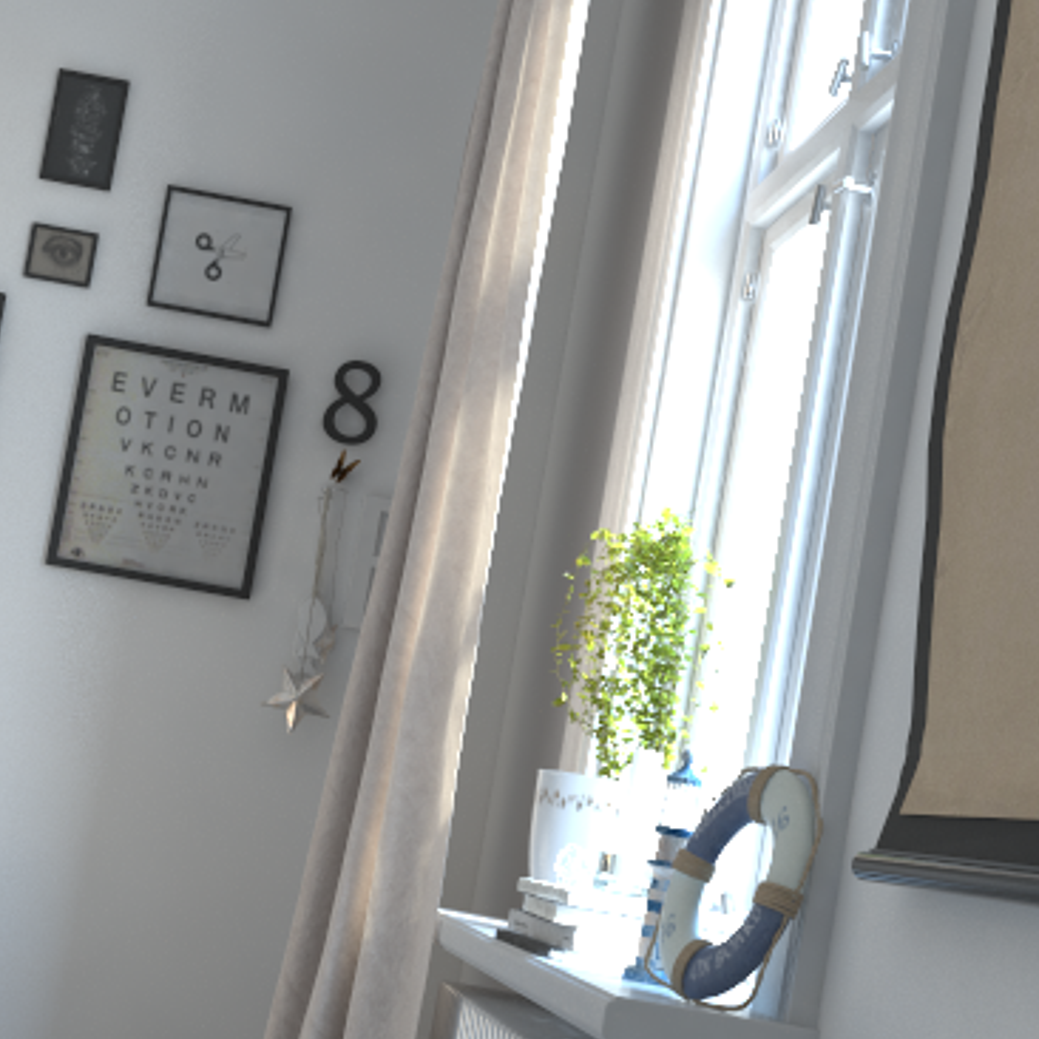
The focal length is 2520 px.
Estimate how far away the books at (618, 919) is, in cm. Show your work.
Opposite edges: (520, 897), (747, 912)
True size: about 25.1 cm
Apparent size = sqrt((747 - 520)^2 + (912 - 897)^2) = 227 px
Depth = focal length * true size / apparent size = 2520 * 25.1 / 227 = 278.6 cm
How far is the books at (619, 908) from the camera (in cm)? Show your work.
Opposite edges: (519, 893), (729, 896)
True size: about 23.2 cm
Apparent size = sqrt((729 - 519)^2 + (896 - 893)^2) = 210 px
Depth = focal length * true size / apparent size = 2520 * 23.2 / 210 = 278.4 cm
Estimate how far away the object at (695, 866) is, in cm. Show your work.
Opposite edges: (767, 766), (704, 1002)
True size: about 22.2 cm
Apparent size = sqrt((767 - 704)^2 + (1002 - 766)^2) = 244 px
Depth = focal length * true size / apparent size = 2520 * 22.2 / 244 = 229.3 cm
